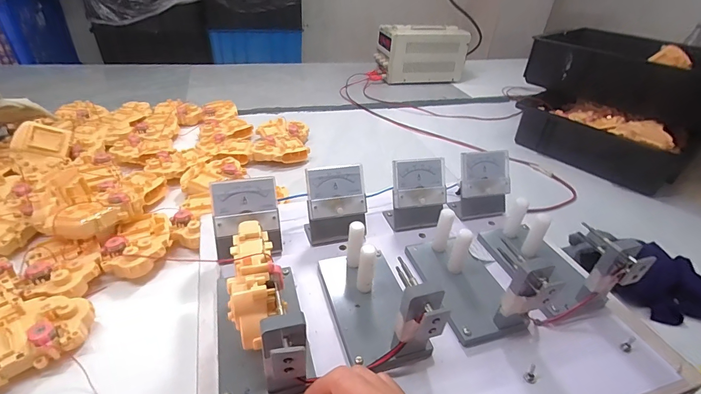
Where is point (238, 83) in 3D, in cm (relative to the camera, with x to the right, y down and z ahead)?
(-31.4, -31.6, 98.8)

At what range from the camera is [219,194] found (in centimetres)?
34.8

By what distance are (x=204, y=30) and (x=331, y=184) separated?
1.883 m

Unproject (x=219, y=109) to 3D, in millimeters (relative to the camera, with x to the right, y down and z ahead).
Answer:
(-287, -191, 775)

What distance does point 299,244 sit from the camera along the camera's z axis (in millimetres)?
395

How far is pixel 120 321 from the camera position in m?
0.373

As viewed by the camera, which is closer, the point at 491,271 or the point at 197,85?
the point at 491,271

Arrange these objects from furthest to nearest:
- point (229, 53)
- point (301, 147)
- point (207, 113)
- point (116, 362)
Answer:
point (229, 53) → point (207, 113) → point (301, 147) → point (116, 362)

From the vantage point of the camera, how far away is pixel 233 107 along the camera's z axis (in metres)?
0.790

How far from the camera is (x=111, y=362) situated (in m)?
0.337

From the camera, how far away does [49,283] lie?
373mm

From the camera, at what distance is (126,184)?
513 mm

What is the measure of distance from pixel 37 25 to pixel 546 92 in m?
2.128

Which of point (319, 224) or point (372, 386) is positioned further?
point (319, 224)

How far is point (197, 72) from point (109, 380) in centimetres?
89.1

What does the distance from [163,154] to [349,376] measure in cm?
51.2

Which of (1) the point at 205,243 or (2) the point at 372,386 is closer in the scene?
(2) the point at 372,386

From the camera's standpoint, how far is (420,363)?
0.954 ft

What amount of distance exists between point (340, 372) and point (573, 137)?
2.390 ft

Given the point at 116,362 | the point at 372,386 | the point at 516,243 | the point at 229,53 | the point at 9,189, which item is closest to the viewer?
the point at 372,386

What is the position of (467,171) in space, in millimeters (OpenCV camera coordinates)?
(146, -32, 441)

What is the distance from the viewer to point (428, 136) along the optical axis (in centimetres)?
80.9

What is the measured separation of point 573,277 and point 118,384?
45.9 cm
